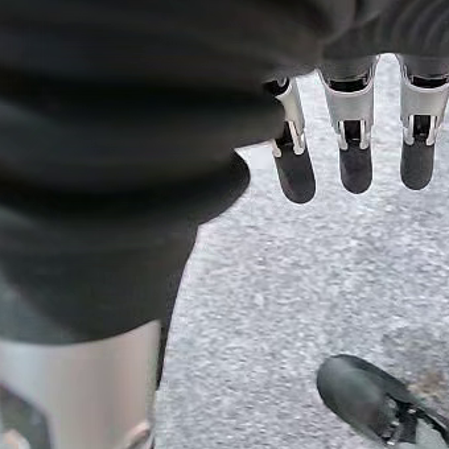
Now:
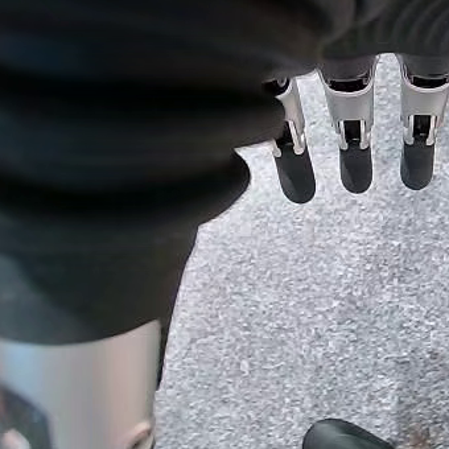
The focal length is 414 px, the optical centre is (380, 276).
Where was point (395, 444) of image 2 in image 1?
[408, 383]
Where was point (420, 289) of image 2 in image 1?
[441, 234]
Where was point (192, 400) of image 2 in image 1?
[204, 329]
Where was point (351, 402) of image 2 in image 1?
[366, 340]
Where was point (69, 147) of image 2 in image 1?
on the gripper
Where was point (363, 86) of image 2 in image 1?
on the gripper
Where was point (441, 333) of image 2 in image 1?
out of view
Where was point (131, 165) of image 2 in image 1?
on the gripper
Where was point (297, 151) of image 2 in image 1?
on the gripper
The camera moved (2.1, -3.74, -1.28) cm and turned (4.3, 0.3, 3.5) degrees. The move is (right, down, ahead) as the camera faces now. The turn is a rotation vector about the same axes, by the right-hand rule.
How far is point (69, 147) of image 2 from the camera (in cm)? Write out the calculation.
Match in image 1: it moves with the camera, so can't triangulate
Depth ≈ 4.0 cm
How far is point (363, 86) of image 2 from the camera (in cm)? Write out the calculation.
Match in image 1: it moves with the camera, so can't triangulate
Depth ≈ 12.9 cm
